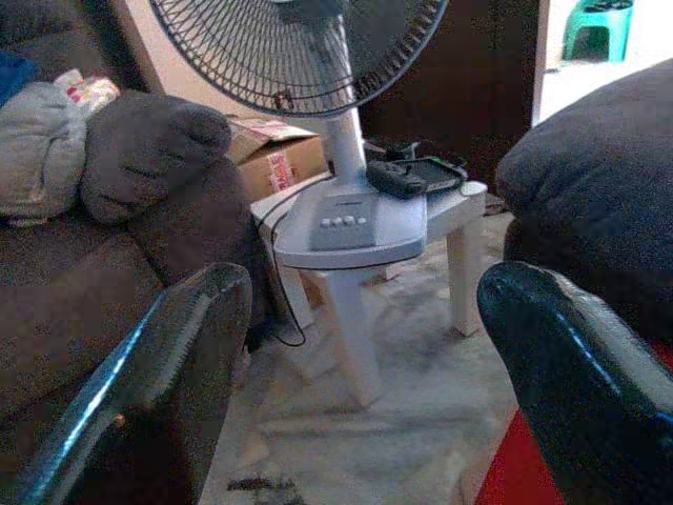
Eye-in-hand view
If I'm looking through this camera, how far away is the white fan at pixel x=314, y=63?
~507 mm
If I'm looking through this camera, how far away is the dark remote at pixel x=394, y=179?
~666 mm
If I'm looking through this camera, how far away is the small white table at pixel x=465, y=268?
~816 mm
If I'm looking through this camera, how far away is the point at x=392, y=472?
~709 mm
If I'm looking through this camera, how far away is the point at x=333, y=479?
~720 mm
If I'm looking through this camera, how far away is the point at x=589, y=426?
~64 mm
